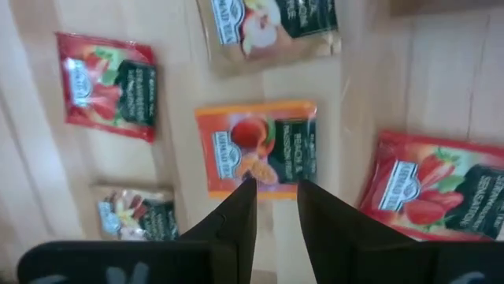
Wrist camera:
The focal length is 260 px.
If a card slides sideways across the lens and the red sachet located at (x=111, y=85) is still visible after the orange sachet located at (x=256, y=148) is hidden, which side did the card come from, right or left? Right.
Which way, left or right in the camera view, would the orange sachet located at (x=256, y=148) need to slide to close the horizontal gap with the red sachet located at (x=111, y=85)? Left.
If the image is revealed gradually from the bottom up, which of the red sachet located at (x=111, y=85) or the orange sachet located at (x=256, y=148) appears first? The orange sachet.
In a NumPy image array indexed as img[row, col] with row 0 at the top, is the row index of the red sachet located at (x=111, y=85) larger than that of the orange sachet located at (x=256, y=148)? No.
